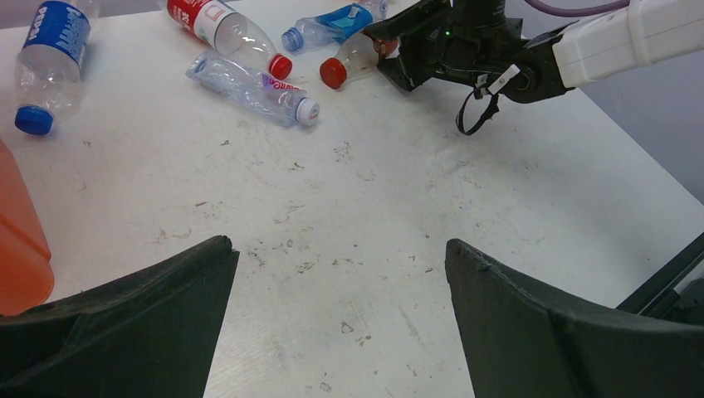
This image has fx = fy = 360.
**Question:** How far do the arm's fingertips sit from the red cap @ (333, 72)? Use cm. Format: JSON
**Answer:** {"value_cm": 42.6}

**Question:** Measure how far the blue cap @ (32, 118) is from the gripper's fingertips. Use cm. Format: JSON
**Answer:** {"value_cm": 42.6}

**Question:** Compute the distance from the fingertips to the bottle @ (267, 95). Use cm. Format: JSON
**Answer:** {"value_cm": 38.1}

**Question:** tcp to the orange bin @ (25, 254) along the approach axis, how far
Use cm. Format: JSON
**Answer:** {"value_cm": 6.6}

